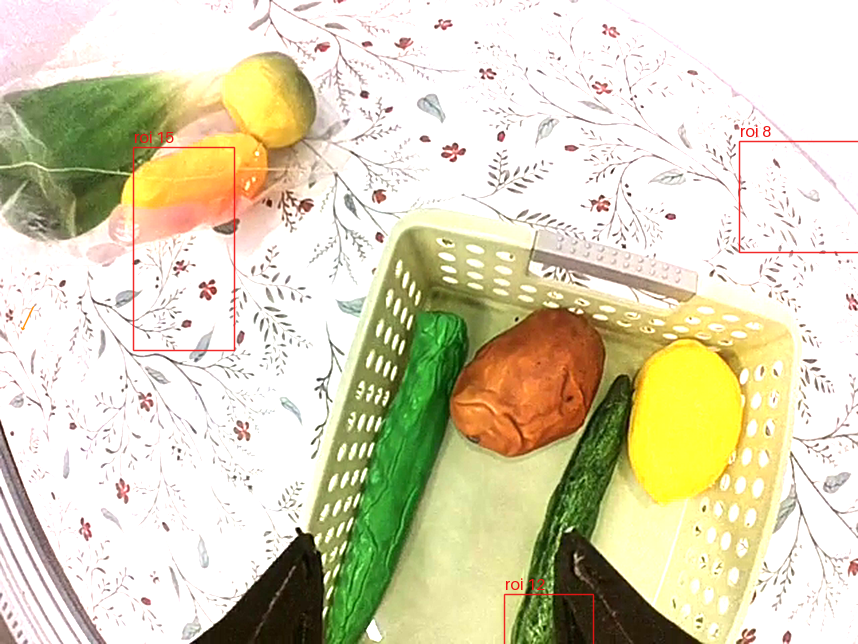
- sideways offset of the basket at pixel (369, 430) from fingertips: Left by 1.3 inches.
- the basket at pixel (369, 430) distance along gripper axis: 4.7 inches.
